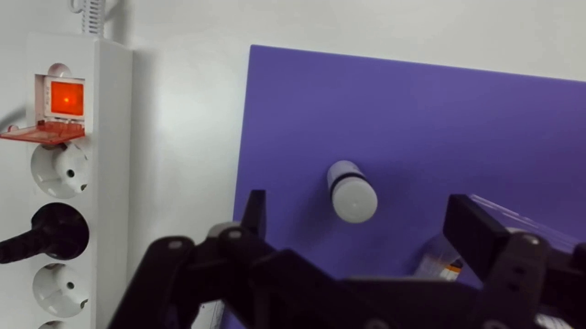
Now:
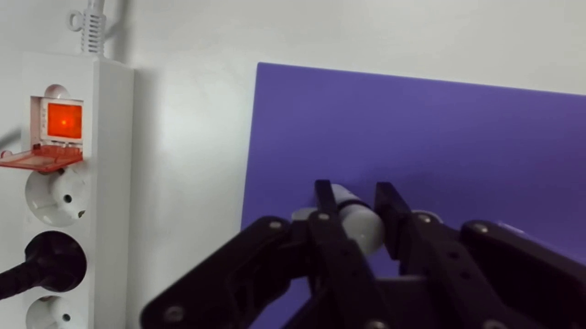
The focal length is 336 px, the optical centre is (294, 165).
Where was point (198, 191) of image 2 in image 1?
[194, 168]
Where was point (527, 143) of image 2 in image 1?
[507, 126]
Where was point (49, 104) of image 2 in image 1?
[52, 82]
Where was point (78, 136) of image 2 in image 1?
[80, 113]
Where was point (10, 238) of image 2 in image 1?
[17, 211]
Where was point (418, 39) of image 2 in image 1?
[406, 24]
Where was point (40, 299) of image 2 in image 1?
[46, 267]
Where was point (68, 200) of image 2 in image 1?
[71, 175]
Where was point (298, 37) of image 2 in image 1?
[290, 21]
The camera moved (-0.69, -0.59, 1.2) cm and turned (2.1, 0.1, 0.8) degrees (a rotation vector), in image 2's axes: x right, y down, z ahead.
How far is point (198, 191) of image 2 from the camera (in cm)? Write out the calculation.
Same point in image 1: (194, 168)
Lens distortion: small
Corrected for the turn = (194, 168) rotated by (-2.1, -0.1, -0.8) degrees = (193, 182)
Parallax in y = 182 - 191 = -9 px, too small to triangulate
Estimated depth ≈ 23.6 cm
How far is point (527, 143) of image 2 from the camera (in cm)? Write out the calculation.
Same point in image 1: (507, 126)
Lens distortion: small
Corrected for the turn = (507, 126) rotated by (-2.1, -0.1, -0.8) degrees = (505, 136)
Parallax in x = 505 - 527 = -22 px
Pixels from centre = 505 - 294 = 211 px
Depth = (focal length · move right - pixels from centre · move ahead) / parallax = (336 · (-0.69) - 211 · 1.2) / (-22) = (-231.84 - 253.2) / (-22) = -485.04 / (-22) = 22.0 cm
